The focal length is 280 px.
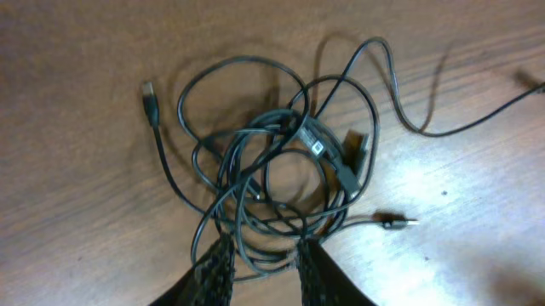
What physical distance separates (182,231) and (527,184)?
35.4 cm

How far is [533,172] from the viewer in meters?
0.294

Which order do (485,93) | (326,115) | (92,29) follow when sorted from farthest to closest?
(485,93), (326,115), (92,29)

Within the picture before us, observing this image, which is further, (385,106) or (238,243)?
(385,106)

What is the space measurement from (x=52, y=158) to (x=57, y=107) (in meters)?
0.034

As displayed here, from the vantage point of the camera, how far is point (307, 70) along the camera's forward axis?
21.6cm

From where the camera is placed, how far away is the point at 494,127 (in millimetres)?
271

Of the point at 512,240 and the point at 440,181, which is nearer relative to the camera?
the point at 440,181

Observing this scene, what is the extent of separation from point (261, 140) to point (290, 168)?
0.033 m

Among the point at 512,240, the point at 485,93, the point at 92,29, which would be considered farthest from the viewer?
the point at 512,240

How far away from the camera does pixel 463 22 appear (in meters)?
0.245

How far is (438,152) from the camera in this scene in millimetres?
259

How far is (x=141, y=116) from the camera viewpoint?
0.627 ft

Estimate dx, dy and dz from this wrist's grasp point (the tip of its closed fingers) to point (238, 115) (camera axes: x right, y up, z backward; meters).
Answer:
(-0.025, 0.062, -0.112)

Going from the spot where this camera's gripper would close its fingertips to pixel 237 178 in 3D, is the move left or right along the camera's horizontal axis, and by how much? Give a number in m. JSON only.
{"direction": "left", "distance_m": 0.025}

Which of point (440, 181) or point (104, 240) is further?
point (440, 181)

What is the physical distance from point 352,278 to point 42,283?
245 millimetres

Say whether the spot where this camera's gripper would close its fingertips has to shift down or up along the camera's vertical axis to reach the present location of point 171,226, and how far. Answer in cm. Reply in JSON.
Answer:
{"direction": "down", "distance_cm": 2.1}

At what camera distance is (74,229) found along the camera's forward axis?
0.190 meters

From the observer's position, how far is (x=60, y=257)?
191 millimetres

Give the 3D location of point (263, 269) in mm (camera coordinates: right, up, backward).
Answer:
(-8, -96, -230)

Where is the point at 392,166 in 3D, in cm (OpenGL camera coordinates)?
(10.7, -1.1, -24.8)

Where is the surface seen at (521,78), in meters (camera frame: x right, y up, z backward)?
(0.246, 0.074, -0.271)

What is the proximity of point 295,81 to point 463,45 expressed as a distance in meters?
0.165

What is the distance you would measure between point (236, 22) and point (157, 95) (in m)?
0.076

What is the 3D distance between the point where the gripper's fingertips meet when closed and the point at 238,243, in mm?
118

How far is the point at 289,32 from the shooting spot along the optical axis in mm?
208
